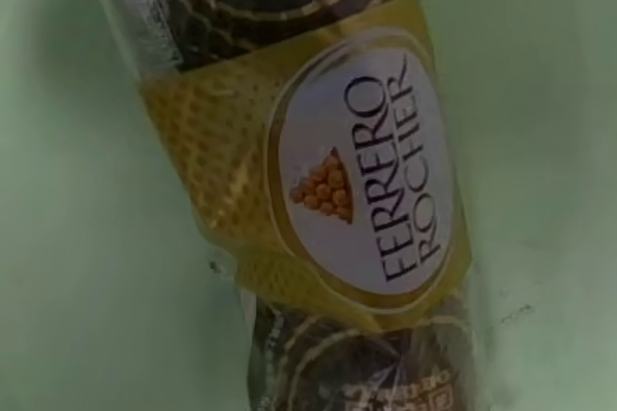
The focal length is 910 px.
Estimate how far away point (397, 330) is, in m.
0.13
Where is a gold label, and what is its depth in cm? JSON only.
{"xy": [300, 126], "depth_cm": 11.9}
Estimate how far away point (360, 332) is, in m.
0.13
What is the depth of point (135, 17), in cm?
12.4
